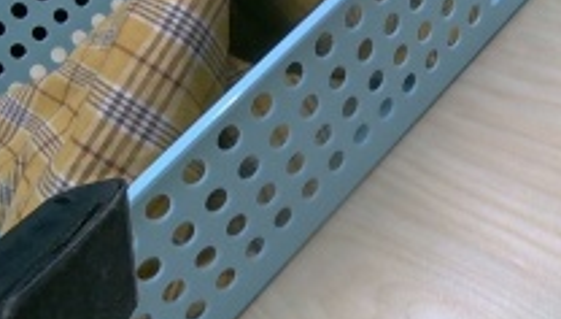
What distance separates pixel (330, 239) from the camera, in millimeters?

about 231 millimeters

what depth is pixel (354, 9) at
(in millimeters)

about 202 millimeters

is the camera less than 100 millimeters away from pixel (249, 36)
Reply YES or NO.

NO

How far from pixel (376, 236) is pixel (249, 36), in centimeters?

about 9.0 centimeters

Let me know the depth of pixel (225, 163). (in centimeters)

about 18.7 centimeters

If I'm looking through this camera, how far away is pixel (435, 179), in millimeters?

about 229 millimeters

